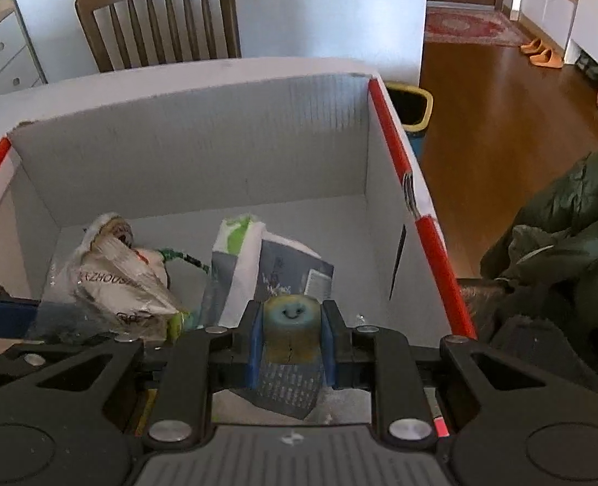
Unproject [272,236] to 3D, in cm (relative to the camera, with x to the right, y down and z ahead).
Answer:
(-1.5, -0.4, 23.2)

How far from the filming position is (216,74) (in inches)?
18.62

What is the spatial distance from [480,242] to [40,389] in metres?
1.315

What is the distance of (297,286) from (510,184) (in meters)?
1.391

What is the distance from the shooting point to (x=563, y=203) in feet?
1.690

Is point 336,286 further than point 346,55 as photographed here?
No

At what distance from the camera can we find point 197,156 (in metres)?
0.289

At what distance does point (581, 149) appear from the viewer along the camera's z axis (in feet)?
4.744

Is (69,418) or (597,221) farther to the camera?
(597,221)

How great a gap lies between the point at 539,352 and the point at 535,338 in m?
0.021

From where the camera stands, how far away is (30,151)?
0.262 metres

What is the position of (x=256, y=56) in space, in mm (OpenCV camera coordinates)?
(-132, -578, 1175)

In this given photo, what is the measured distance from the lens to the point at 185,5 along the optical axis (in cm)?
94.2

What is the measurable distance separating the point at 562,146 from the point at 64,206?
180.8 cm

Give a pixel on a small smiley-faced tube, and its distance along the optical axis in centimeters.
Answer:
(291, 330), 12.8 centimeters

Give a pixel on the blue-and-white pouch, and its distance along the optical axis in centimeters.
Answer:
(261, 268), 21.4 centimeters

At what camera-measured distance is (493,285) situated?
59.7 centimetres

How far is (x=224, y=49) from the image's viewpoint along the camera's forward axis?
1.032m

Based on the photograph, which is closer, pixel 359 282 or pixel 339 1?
pixel 359 282
